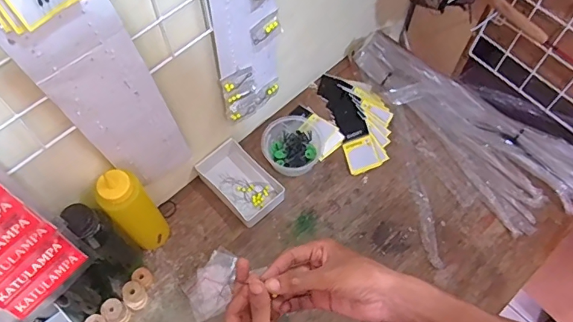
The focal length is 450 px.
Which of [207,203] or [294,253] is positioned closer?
[294,253]

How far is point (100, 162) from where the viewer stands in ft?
1.862

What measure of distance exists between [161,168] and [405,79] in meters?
0.458

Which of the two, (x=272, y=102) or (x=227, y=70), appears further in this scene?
(x=272, y=102)

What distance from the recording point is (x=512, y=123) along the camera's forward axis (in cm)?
76.9

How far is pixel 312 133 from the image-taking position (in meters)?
0.780

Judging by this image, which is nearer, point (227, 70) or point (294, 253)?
point (294, 253)

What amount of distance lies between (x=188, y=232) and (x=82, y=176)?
0.219 m

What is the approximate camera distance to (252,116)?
2.455 feet

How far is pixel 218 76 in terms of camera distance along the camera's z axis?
0.637m

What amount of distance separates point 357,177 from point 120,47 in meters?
0.451

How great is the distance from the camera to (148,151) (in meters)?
0.610

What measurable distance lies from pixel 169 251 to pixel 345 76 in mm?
465

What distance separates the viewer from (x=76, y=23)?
405 millimetres

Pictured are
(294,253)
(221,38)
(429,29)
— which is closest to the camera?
(294,253)

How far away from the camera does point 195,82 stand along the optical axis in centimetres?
63.0

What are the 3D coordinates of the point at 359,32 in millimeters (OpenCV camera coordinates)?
(132, -231, 857)

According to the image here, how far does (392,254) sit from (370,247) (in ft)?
0.117

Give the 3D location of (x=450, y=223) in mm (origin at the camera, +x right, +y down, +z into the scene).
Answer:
(265, 104, 742)

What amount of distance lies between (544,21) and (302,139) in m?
0.420

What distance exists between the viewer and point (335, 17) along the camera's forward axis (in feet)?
2.572

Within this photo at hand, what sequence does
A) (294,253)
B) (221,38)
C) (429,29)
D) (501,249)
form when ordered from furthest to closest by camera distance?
(429,29) > (501,249) > (221,38) > (294,253)

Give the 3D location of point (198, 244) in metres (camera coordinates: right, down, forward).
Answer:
(-0.144, 0.137, 0.721)
